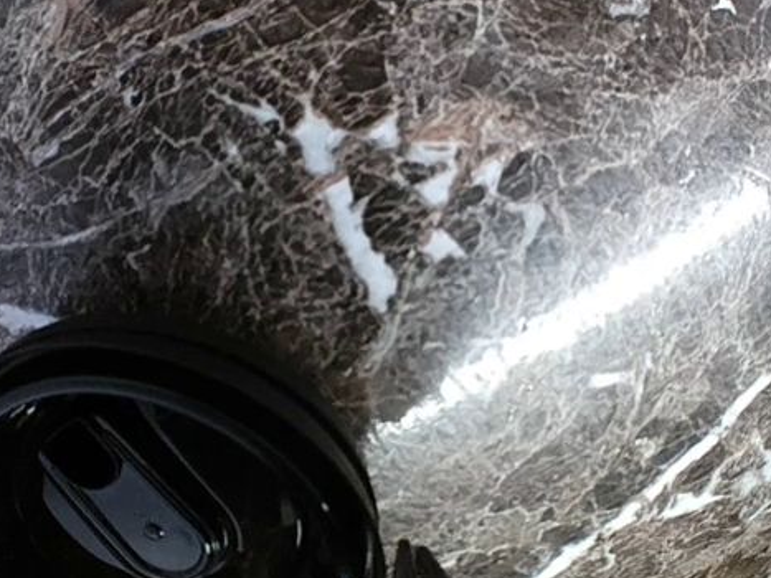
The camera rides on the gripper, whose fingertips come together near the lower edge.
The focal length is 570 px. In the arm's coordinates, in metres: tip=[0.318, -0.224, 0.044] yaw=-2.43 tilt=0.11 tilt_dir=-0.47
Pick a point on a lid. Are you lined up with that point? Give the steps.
Lid: pixel (142, 501)
Going straight down, the gripper lands at: (331, 573)
Offset right in the image ≈ -0.035 m
Offset up in the image ≈ 0.009 m
Image right, in the arm's axes = (cos(yaw), sin(yaw)) = (cos(-2.43), sin(-2.43)) = (-0.757, -0.653)
Image up, in the arm's axes = (-sin(yaw), cos(yaw)) = (0.653, -0.757)
Move = offset right × image right + offset up × image up = -0.035 × (-0.757, -0.653) + 0.009 × (0.653, -0.757) = (0.032, 0.016) m
Target = tip + move = (0.318, -0.224) + (0.032, 0.016) = (0.350, -0.208) m
Length of the move = √(0.032² + 0.016²) = 0.036 m
Lined up (within 0.02 m)? 0.036 ≥ 0.02, so no
